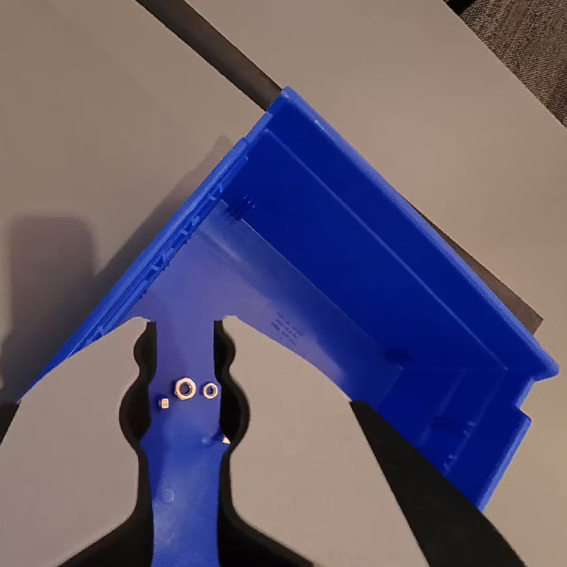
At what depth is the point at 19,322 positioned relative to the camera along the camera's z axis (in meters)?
0.253

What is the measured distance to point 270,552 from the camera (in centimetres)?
6.4

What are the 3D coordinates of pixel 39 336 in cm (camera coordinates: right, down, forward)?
(-14.6, 3.2, 25.7)

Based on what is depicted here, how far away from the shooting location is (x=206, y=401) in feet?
0.964

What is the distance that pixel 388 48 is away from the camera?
1.349 feet

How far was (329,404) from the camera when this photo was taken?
97 millimetres

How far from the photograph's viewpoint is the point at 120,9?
315mm

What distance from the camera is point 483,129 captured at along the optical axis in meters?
0.445

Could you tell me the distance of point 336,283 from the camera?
0.331 meters

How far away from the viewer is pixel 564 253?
469 millimetres
